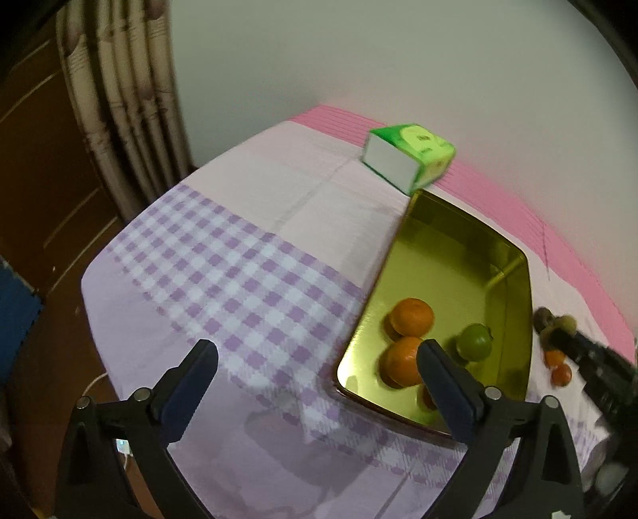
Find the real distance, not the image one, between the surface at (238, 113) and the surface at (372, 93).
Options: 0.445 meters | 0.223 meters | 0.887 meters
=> 0.445 meters
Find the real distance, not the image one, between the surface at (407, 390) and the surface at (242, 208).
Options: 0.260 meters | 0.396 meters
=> 0.260 meters
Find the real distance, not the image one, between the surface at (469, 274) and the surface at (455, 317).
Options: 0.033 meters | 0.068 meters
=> 0.068 meters
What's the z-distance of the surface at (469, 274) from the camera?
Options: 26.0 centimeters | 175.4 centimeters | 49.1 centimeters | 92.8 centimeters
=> 26.0 centimeters
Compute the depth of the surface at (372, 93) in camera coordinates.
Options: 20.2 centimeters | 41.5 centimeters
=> 41.5 centimeters
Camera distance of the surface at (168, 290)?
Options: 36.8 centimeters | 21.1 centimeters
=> 21.1 centimeters
